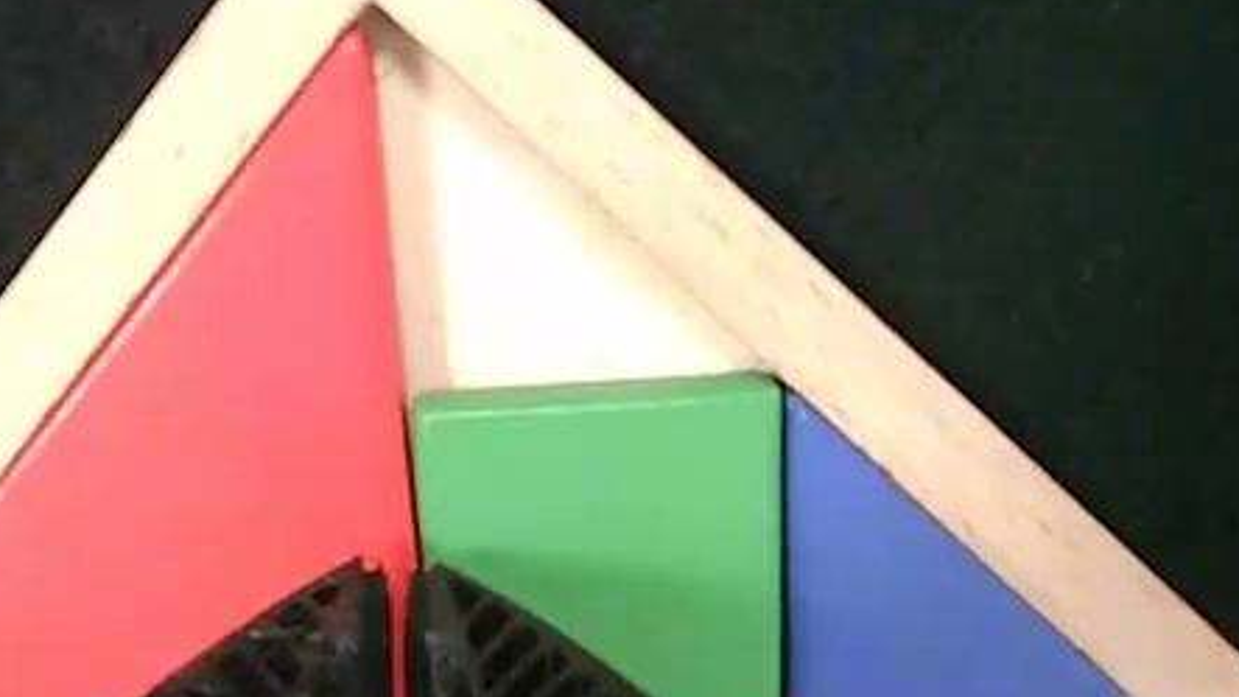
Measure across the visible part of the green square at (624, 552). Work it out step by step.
True size ≈ 3.6 cm
Opposite edges: (423, 552), (781, 552)
Size in pixels = 781 - 423 = 358 px
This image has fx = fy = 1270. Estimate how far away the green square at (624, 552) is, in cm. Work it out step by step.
Depth = focal length × true size / size in pixels = 1270 × 3.6 / 358 = 12.8 cm
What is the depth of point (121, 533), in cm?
13.0
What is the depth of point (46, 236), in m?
0.129
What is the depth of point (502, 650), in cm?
11.6
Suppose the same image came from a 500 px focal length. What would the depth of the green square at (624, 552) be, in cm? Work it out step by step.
Depth = focal length × true size / size in pixels = 500 × 3.6 / 358 = 5.0 cm
